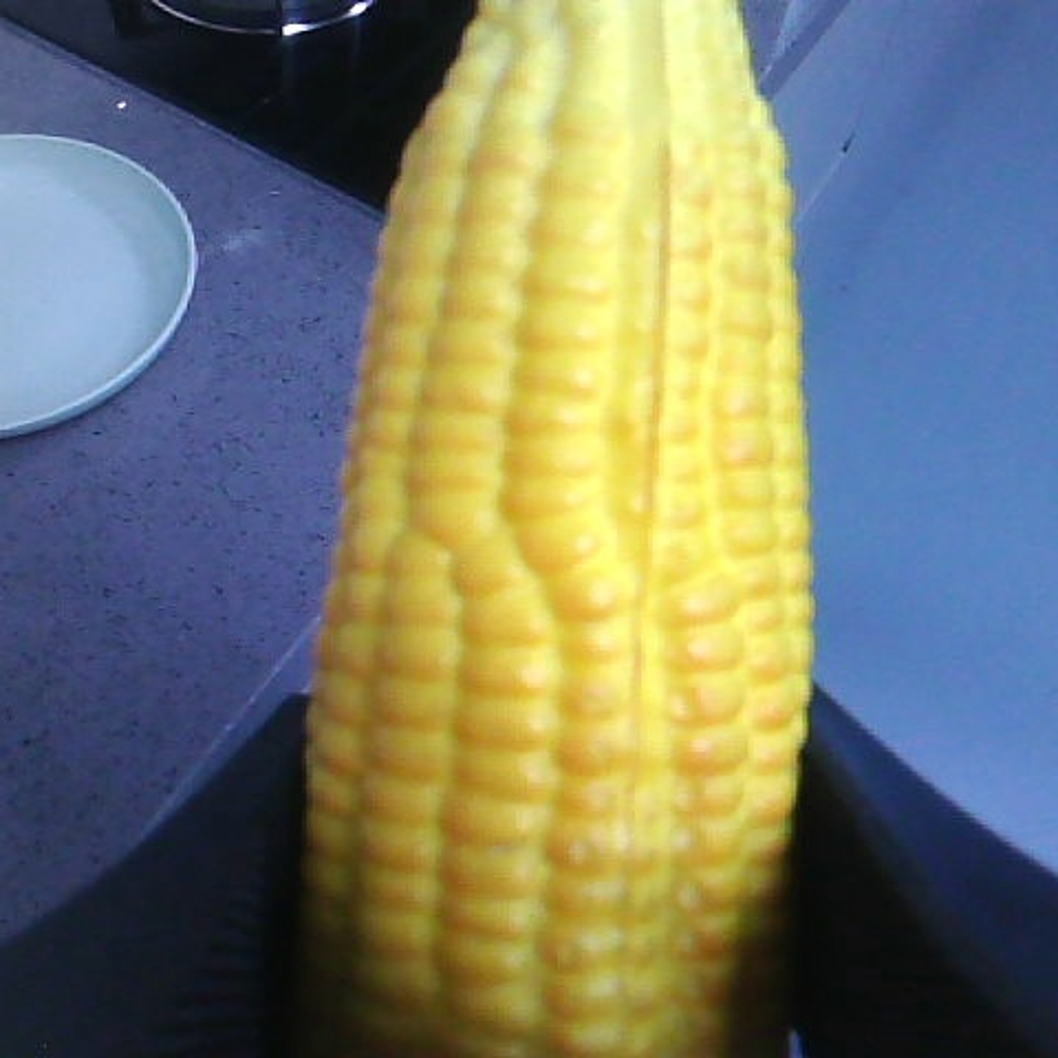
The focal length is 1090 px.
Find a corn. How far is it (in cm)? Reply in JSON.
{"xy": [560, 688], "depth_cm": 8.4}
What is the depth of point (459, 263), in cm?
8.9
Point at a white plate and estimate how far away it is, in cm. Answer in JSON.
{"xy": [27, 263], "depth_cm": 56.7}
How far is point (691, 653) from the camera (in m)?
0.087
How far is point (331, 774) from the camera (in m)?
0.091
